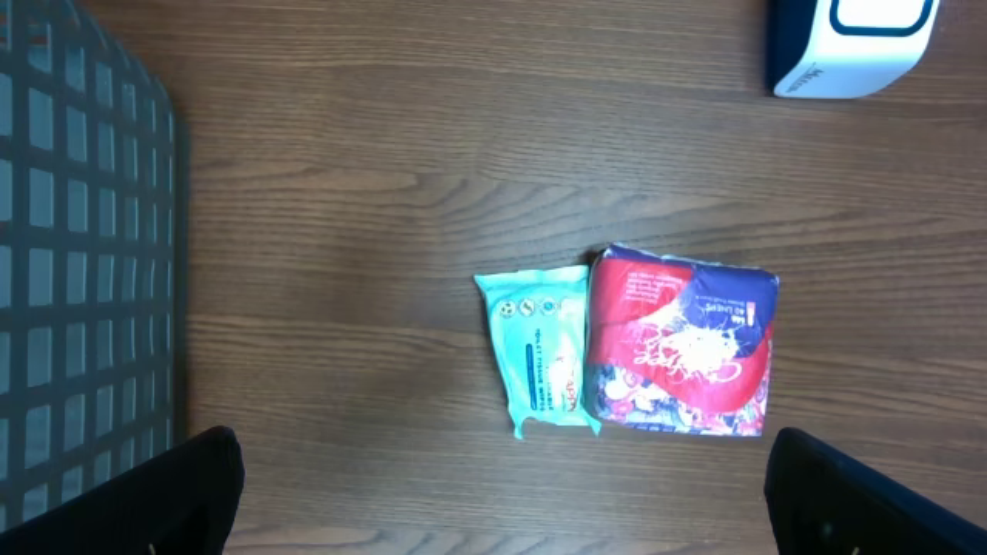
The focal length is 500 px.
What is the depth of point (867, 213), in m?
0.418
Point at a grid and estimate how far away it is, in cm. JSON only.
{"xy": [87, 117], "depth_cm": 25.8}
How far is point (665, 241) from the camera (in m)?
0.410
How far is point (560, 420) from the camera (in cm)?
37.7
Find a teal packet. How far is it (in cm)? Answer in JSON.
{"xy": [535, 298], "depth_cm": 37.7}
